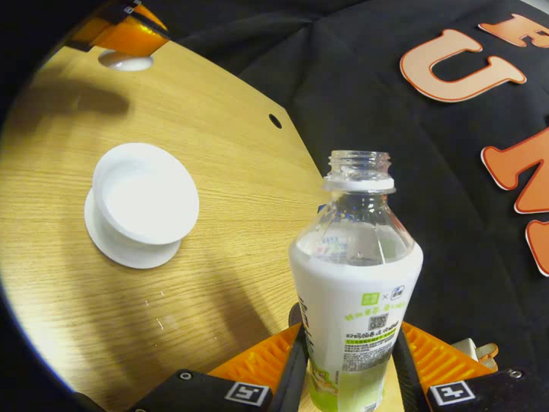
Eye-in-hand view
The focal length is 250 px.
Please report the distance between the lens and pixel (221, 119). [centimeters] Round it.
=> 45 centimeters.
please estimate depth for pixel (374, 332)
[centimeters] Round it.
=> 8 centimeters.
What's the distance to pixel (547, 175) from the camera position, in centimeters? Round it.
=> 25 centimeters.
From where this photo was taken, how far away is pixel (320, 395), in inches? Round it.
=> 4 inches.
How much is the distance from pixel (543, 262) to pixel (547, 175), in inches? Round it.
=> 8 inches.
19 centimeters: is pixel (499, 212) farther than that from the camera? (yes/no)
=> Yes.
